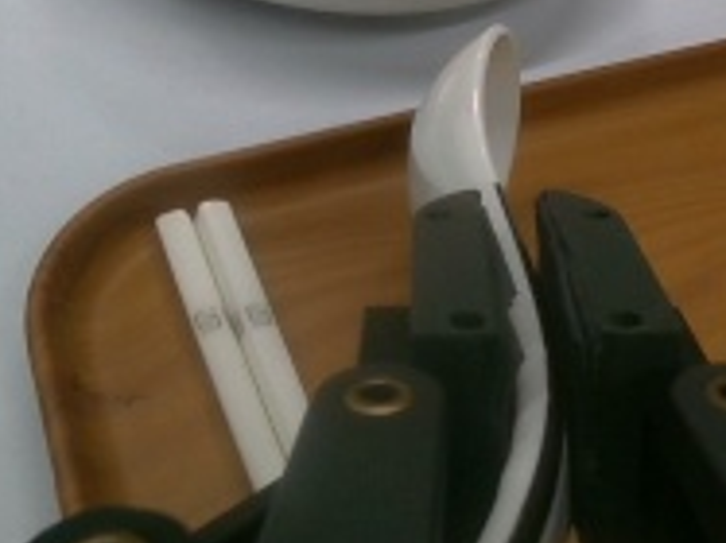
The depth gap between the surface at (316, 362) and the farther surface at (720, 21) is 9.3cm.
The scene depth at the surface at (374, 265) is 18.2cm.
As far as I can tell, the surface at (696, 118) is 22.0cm from the camera.
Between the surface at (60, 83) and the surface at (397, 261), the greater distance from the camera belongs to the surface at (60, 83).
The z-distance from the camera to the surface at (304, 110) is 21.7cm.
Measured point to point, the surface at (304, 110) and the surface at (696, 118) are 10.5cm apart.
